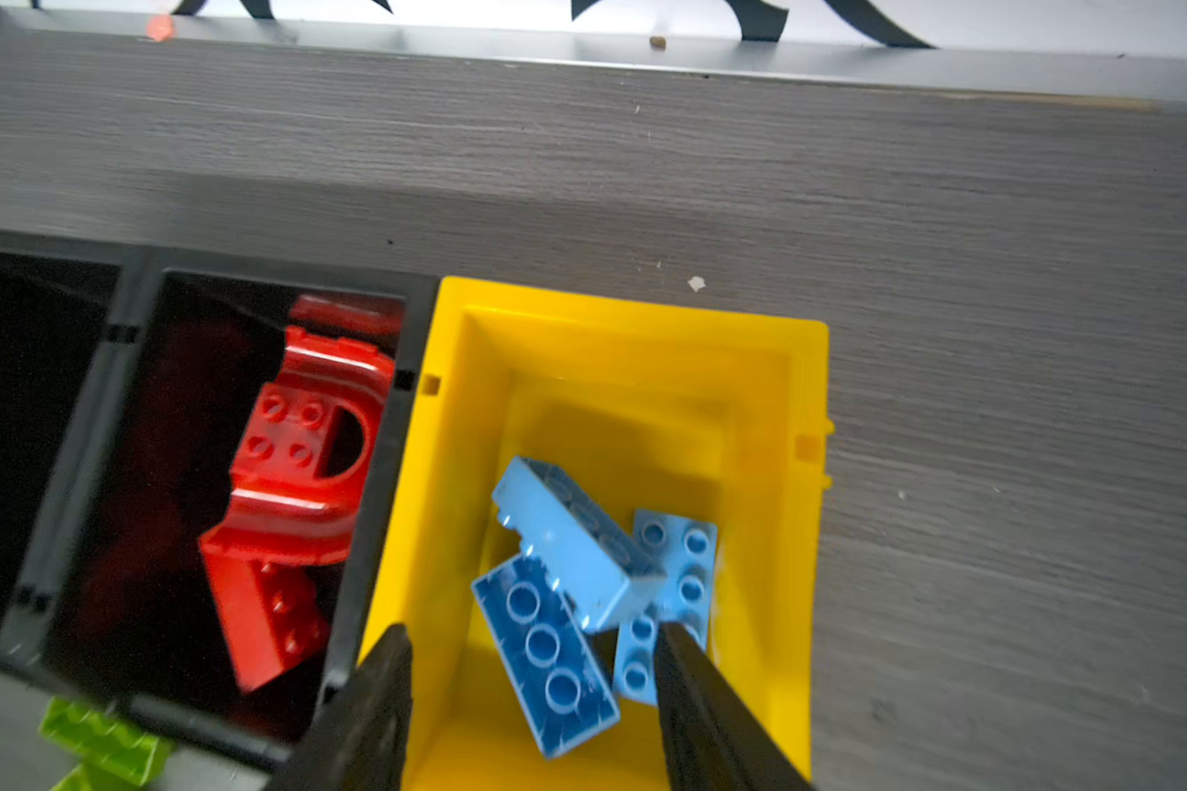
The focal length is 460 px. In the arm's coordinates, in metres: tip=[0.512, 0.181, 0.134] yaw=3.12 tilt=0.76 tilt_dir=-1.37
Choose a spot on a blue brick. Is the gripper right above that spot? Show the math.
Blue brick: pixel (554, 671)
Going straight down, the gripper lands at: (571, 597)
Gap right in the picture ≈ -0.010 m
Gap up in the picture ≈ -0.026 m
Picture right, in the arm's axes = (cos(yaw), sin(yaw)) = (cos(3.12), sin(3.12)) = (-1.000, 0.022)
Picture up, in the arm's axes = (-sin(yaw), cos(yaw)) = (-0.022, -1.000)
Move = gap right × picture right + gap up × picture up = -0.010 × (-1.000, 0.022) + (-0.026) × (-0.022, -1.000) = (0.011, 0.026) m
Goal = tip + move = (0.512, 0.181) + (0.011, 0.026) = (0.523, 0.207) m
Distance to move = √(0.011² + 0.026²) = 0.028 m
Lined up (within 0.02 m)? 0.028 ≥ 0.02, so no
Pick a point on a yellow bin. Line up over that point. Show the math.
Yellow bin: pixel (673, 403)
Going straight down, the gripper lands at: (571, 597)
Gap right in the picture ≈ 0.042 m
Gap up in the picture ≈ 0.069 m
Picture right, in the arm's axes = (cos(yaw), sin(yaw)) = (cos(3.12), sin(3.12)) = (-1.000, 0.022)
Picture up, in the arm's axes = (-sin(yaw), cos(yaw)) = (-0.022, -1.000)
Move = gap right × picture right + gap up × picture up = 0.042 × (-1.000, 0.022) + 0.069 × (-0.022, -1.000) = (-0.044, -0.068) m
Goal = tip + move = (0.512, 0.181) + (-0.044, -0.068) = (0.468, 0.113) m
Distance to move = √((-0.044)² + (-0.068)²) = 0.081 m
Lined up before moving (within 0.02 m)? 0.081 ≥ 0.02, so no
